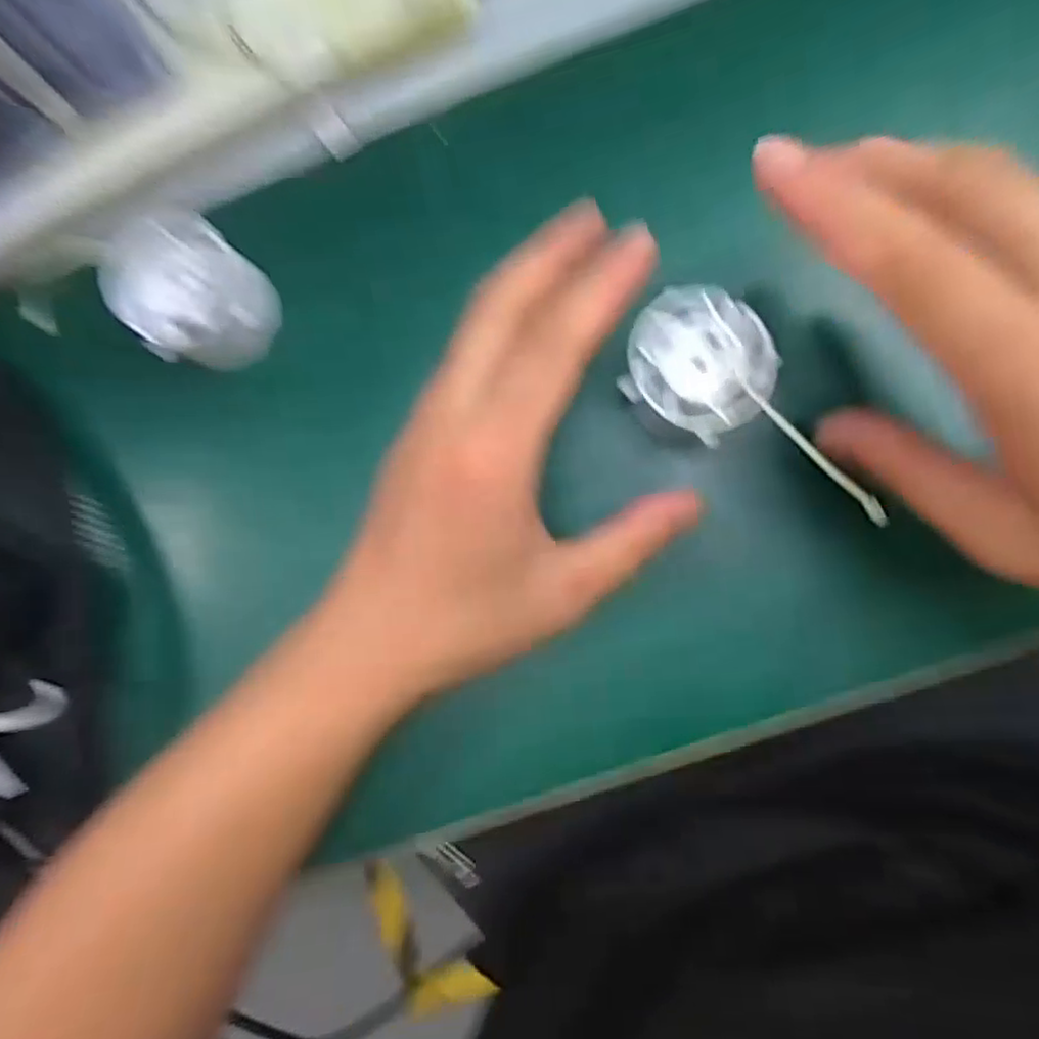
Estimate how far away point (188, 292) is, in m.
0.265
